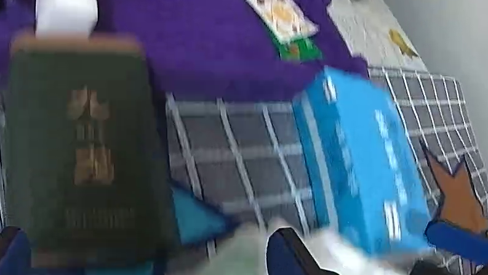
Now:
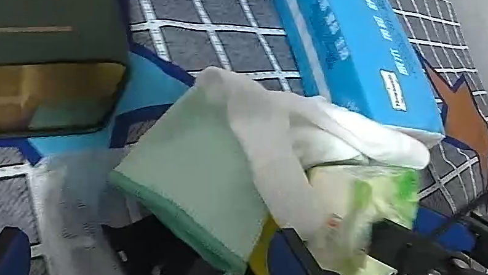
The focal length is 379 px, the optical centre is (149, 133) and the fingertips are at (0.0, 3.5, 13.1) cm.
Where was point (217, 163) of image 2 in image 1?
out of view
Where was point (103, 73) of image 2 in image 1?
[151, 228]
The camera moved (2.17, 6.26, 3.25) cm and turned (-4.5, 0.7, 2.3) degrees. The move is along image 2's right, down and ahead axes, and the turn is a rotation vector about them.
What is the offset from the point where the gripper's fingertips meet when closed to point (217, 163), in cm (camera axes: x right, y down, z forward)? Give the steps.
Match in image 1: out of view, so can't triangulate
Estimated depth ≈ 15.2 cm
Right of the camera = (x − centre x) × depth ÷ focal length = (217 − 149) × 15.2 ÷ 379 = 2.7 cm
Down from the camera = (y − centre y) × depth ÷ focal length = (163 − 133) × 15.2 ÷ 379 = 1.2 cm
From the fingertips = (right, down, depth) − fingertips = (2.7, 1.2, 15.2) − (0.0, 3.5, 13.1) = (2.7, -2.3, 2.1) cm
Between the fingers? no
